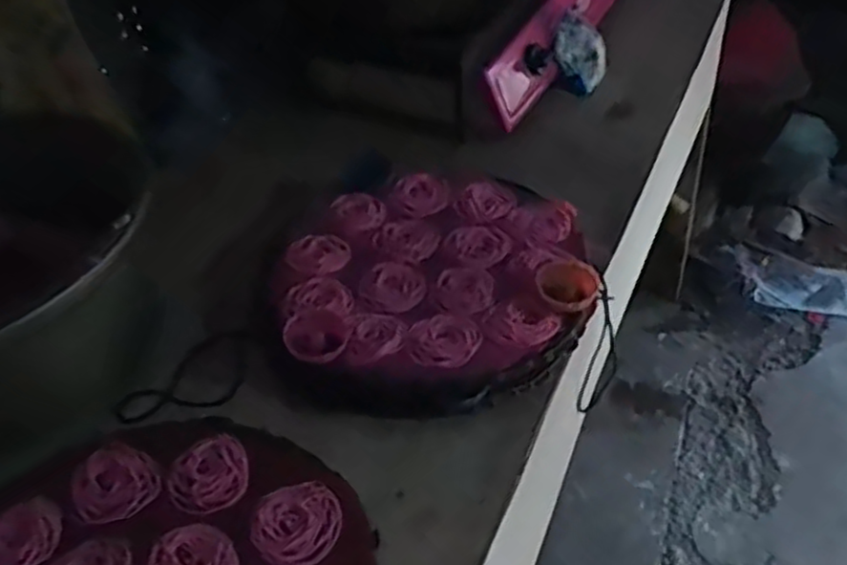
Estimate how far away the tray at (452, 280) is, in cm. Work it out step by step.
Edge pixels: (261, 295), (600, 293)
Actual span: about 37.6 cm
Apparent span = sqrt((600 - 261)^2 + (295 - 293)^2) = 339 px
Focal length: about 720 px
Depth = focal length * actual span / apparent span = 720 * 37.6 / 339 = 79.9 cm
